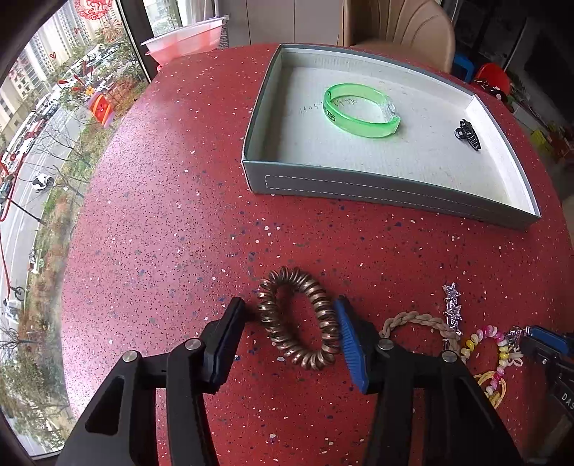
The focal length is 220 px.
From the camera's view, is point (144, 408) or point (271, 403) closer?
point (144, 408)

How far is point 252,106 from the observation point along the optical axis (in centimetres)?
19.0

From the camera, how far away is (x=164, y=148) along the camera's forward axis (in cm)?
17.2

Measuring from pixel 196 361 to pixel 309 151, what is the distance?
15.8 cm

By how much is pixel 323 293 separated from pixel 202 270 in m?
0.08

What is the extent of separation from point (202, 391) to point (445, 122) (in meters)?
0.33

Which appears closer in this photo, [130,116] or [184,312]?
[184,312]

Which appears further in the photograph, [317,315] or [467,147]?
[467,147]

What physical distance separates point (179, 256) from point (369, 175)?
13.2 cm

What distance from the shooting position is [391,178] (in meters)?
0.12

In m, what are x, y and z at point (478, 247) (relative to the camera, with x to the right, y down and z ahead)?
(0.162, 0.002, 0.139)

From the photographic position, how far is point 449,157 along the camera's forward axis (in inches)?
6.58

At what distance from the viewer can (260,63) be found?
230 mm

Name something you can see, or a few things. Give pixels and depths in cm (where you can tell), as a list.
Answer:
- coil hair tie [300, 319]
- tray [391, 195]: 13.6 cm

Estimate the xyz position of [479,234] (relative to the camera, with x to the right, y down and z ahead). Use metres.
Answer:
(0.170, -0.009, 0.143)

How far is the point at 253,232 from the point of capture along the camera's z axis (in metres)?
0.14

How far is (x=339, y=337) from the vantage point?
10.9 centimetres

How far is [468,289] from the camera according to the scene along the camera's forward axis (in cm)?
12.9
